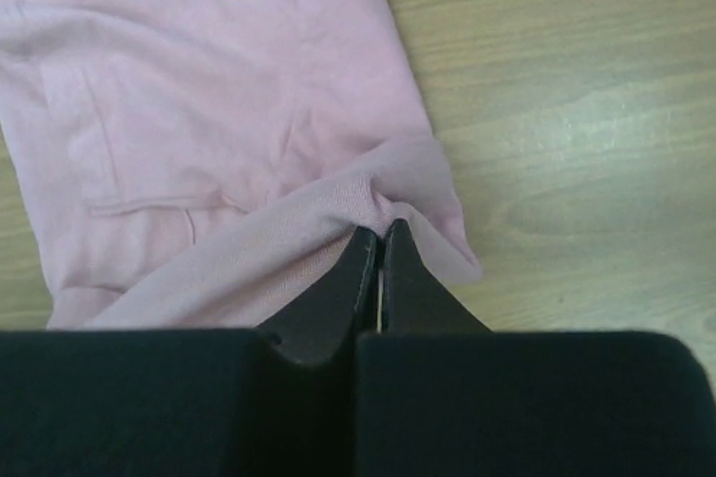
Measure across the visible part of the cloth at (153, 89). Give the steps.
True span ≈ 24.5 cm
Opposite edges: (2, 131), (393, 25)
Span in the image = √((393 − 2)² + (131 − 25)²) = 405 px
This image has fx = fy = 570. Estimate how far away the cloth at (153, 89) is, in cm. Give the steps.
Depth = focal length × true span ÷ span in the image = 570 × 24.5 ÷ 405 = 34.5 cm
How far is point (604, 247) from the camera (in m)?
0.300
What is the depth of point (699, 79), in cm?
30.0
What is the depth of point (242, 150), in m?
0.319
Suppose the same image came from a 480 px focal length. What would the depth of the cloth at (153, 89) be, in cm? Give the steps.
Depth = focal length × true span ÷ span in the image = 480 × 24.5 ÷ 405 = 29.0 cm
